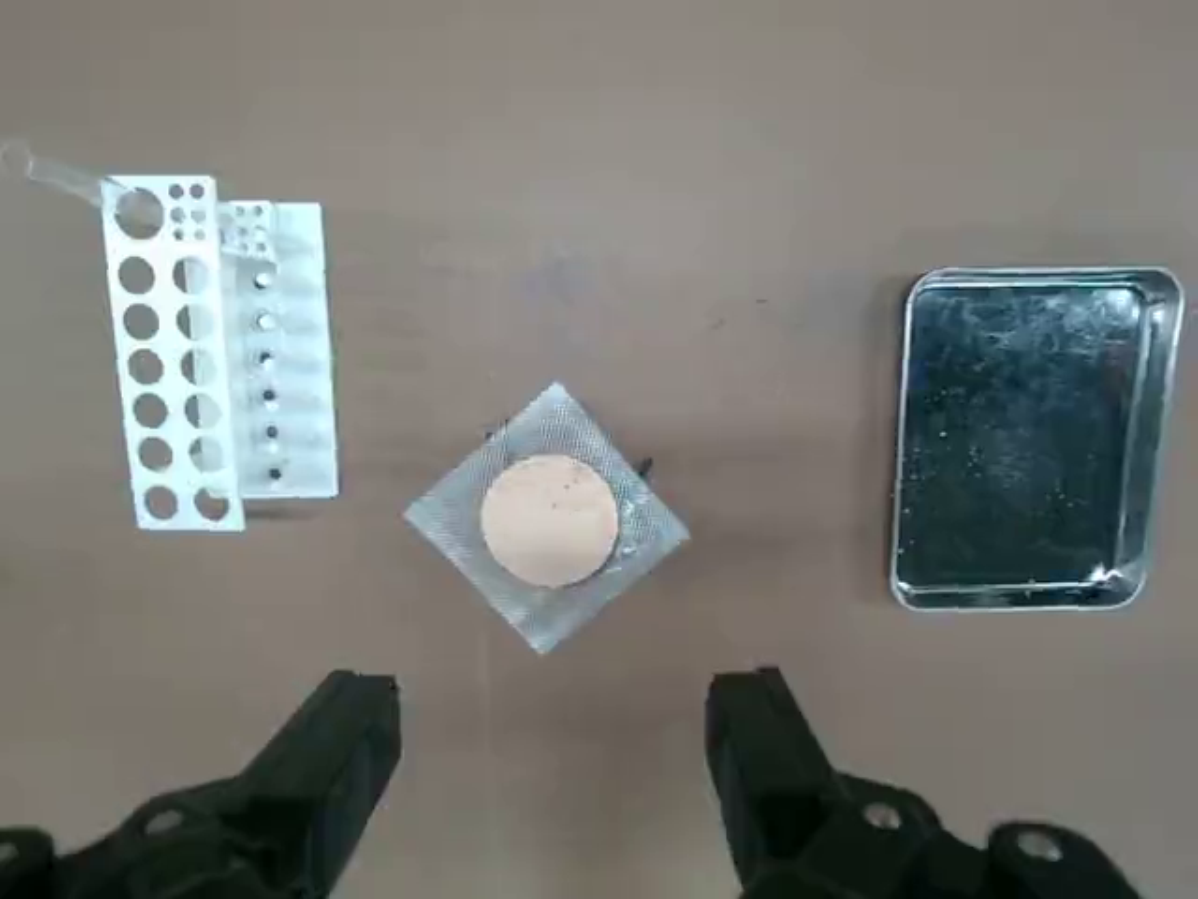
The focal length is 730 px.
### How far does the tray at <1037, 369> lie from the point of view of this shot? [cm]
Depth: 55 centimeters.

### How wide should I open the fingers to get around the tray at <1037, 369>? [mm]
That'd be about 201 millimeters.

